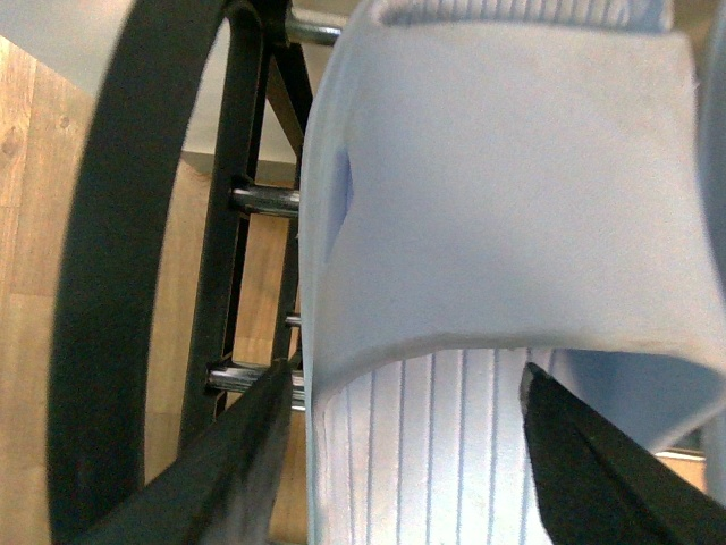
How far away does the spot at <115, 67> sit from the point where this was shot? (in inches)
Depth: 3.3 inches.

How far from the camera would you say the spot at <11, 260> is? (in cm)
Maybe 58.1 centimeters.

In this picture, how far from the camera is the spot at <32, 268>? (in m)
About 0.582 meters from the camera.

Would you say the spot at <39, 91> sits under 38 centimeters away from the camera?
No.

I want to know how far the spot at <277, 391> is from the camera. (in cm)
I'd say 8.7 centimeters.

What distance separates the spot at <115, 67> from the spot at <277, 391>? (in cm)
Somewhere around 6.7 centimeters.

